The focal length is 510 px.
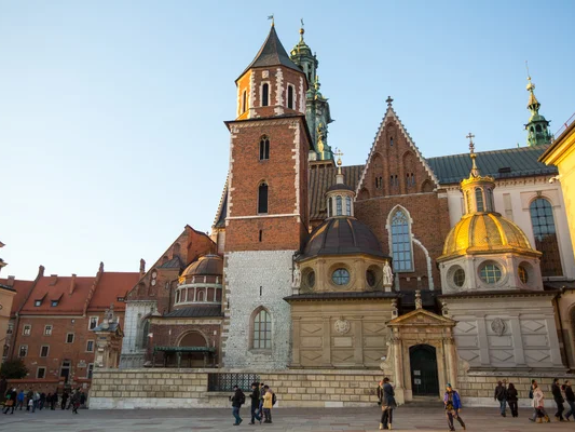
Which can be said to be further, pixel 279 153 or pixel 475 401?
pixel 279 153

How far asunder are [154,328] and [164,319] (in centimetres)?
88

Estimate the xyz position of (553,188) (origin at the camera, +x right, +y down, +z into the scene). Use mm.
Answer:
(17926, -1853, 34672)

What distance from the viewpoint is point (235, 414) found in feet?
55.2

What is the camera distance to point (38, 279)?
59.5m

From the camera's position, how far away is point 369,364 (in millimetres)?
27904

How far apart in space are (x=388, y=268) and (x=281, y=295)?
671 cm

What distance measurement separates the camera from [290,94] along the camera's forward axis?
37066 millimetres

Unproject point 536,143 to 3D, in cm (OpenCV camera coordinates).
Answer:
(2736, -800, 5657)

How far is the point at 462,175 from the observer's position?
3772 cm

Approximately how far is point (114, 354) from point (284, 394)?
11355 mm

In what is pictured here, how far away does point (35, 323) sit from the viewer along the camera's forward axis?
54.3m

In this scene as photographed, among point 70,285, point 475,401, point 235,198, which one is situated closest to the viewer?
point 475,401

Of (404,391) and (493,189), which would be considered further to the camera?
(493,189)

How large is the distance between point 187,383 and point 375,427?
11.5 metres

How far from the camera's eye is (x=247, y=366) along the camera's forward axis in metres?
30.2

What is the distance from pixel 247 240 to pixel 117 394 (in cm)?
1242

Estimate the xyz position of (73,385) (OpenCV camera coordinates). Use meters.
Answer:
(-18.66, 14.74, 44.61)

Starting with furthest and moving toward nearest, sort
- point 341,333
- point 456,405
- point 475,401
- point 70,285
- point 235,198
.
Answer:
point 70,285 → point 235,198 → point 341,333 → point 475,401 → point 456,405

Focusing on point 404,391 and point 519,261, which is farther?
point 519,261

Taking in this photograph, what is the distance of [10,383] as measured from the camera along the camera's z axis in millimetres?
35195

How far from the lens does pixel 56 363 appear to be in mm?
52185

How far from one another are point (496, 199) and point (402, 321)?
1555 centimetres
